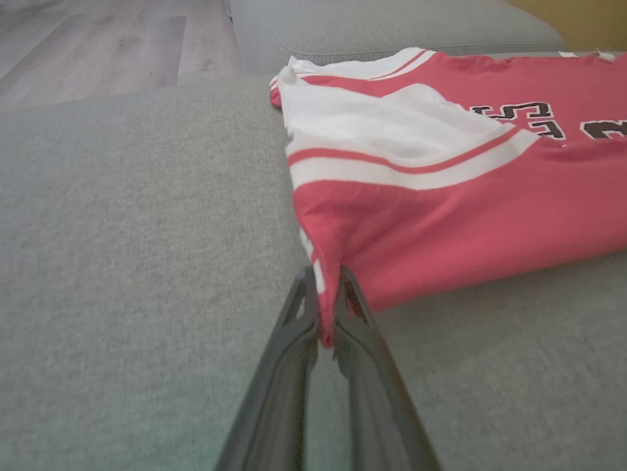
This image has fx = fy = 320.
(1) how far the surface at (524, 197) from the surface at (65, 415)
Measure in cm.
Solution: ~20.3 centimetres
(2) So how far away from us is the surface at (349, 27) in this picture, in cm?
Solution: ~50.2 centimetres
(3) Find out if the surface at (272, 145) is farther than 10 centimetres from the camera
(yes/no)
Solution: yes
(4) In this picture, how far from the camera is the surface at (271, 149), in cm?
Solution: ~20.5 centimetres
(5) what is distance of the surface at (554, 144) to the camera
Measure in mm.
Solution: ~177 millimetres
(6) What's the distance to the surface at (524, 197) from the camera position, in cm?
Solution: ~14.7 centimetres
